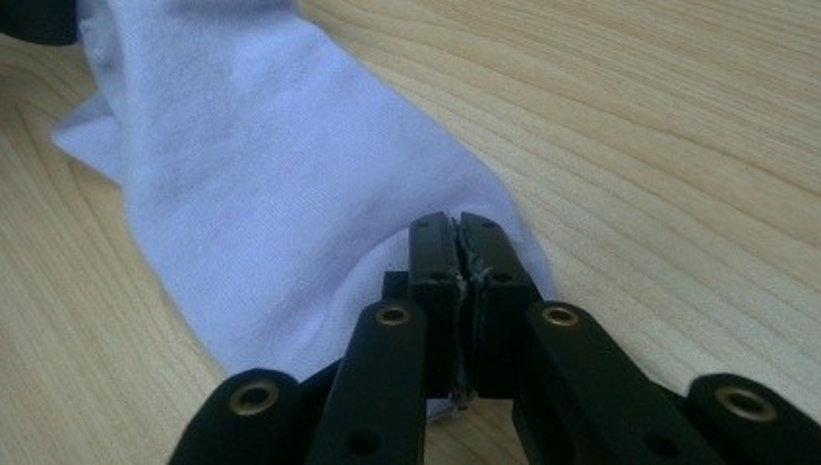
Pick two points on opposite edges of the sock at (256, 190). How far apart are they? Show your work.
Real size ≈ 7.9 cm
Opposite edges: (152, 267), (393, 91)
Apparent size = √((393 − 152)² + (267 − 91)²) = 298 px
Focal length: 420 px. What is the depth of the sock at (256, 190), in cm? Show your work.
Distance = focal length × real size / apparent size = 420 × 7.9 / 298 = 11.1 cm
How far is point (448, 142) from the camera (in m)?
0.11
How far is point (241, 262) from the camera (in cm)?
10.0
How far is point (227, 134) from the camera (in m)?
0.12
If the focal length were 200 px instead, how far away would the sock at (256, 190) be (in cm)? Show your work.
Distance = focal length × real size / apparent size = 200 × 7.9 / 298 = 5.3 cm
